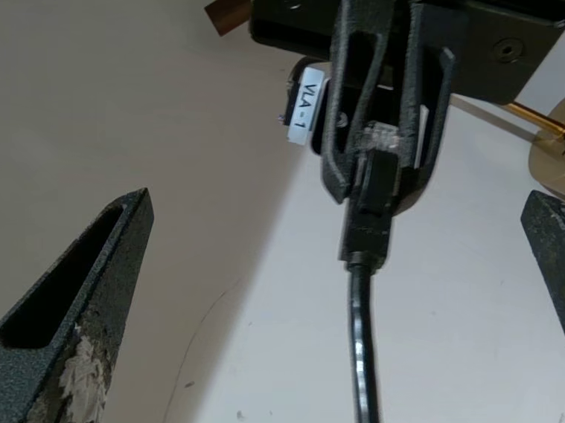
please estimate depth for point (2, 24)
I need it in metres. 0.40 m
Point (478, 45) or point (429, 209), which one's closer? point (478, 45)
quick q: point (382, 27) under 0.2 m from the cam? (yes/no) yes
